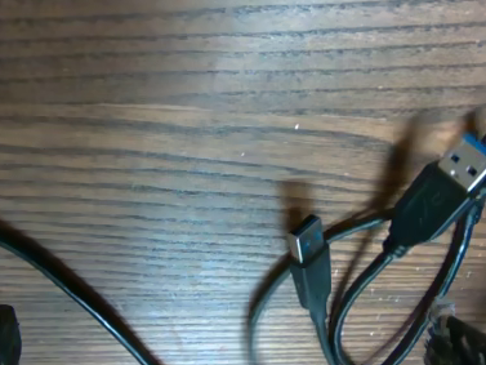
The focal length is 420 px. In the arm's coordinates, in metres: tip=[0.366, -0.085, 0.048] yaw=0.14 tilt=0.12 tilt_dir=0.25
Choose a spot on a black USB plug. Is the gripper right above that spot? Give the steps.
Black USB plug: at (307, 240)
Spot straight below the gripper: (207, 211)
Gap right in the picture ≈ 0.035 m
Gap up in the picture ≈ -0.011 m
Picture right, in the arm's axes = (cos(yaw), sin(yaw)) = (cos(0.14), sin(0.14)) = (0.990, 0.140)
Picture up, in the arm's axes = (-sin(yaw), cos(yaw)) = (-0.140, 0.990)
Move = gap right × picture right + gap up × picture up = 0.035 × (0.990, 0.140) + (-0.011) × (-0.140, 0.990) = (0.036, -0.006) m
Target = tip + move = (0.366, -0.085) + (0.036, -0.006) = (0.402, -0.091) m
Distance to move = √(0.036² + (-0.006)²) = 0.036 m
Lined up (within 0.02 m)? 0.036 ≥ 0.02, so no
